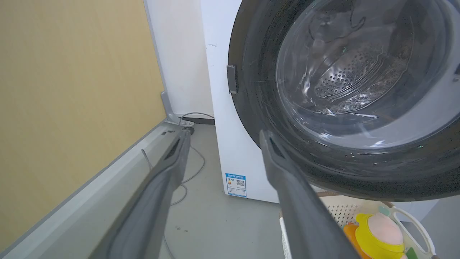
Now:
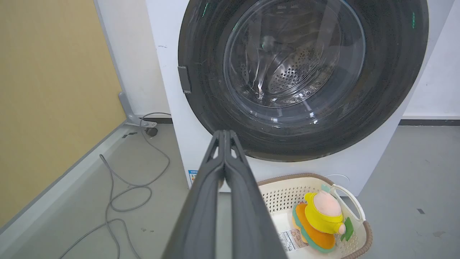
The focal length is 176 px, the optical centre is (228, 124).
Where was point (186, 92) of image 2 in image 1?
[232, 92]
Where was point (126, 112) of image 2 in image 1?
[166, 110]
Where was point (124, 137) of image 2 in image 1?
[163, 134]
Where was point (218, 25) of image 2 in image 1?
[274, 22]
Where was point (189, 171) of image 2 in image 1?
[226, 174]
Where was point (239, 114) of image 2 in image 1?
[287, 118]
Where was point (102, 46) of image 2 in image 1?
[149, 48]
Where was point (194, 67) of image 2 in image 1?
[244, 66]
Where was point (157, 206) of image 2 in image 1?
[192, 205]
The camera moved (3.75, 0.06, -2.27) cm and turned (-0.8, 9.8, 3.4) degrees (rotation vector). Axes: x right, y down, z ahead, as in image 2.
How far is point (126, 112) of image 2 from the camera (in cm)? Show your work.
Same point in image 1: (166, 110)
Lens distortion: small
Corrected for the turn = (166, 110) rotated by (0.8, -9.8, -3.4) degrees = (129, 111)
Disparity in x = 129 - 126 = 3 px, too small to triangulate
Depth ≈ 107.7 cm
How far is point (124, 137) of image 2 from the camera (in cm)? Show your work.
Same point in image 1: (163, 134)
Lens distortion: small
Corrected for the turn = (163, 134) rotated by (0.8, -9.8, -3.4) degrees = (127, 137)
Disparity in x = 127 - 124 = 3 px, too small to triangulate
Depth ≈ 106.9 cm
